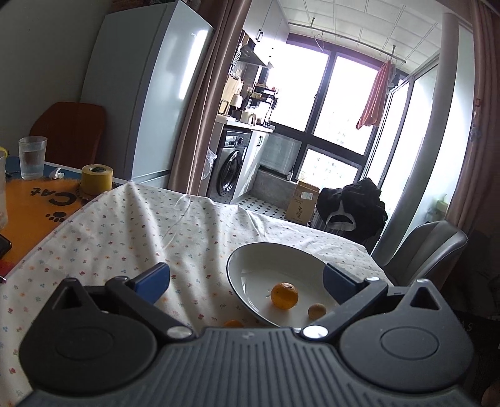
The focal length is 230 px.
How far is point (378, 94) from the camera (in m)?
1.721
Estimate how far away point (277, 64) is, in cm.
241.4
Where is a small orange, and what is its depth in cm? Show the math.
Position in the image: (283, 293)
Opposite edges: (270, 296), (298, 296)
Span in the image = 298 - 270 = 28 px
True span ≈ 3.9 cm
Distance from the camera = focal length * true span / span in the image = 230 * 3.9 / 28 = 32.0 cm
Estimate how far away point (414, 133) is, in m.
1.358
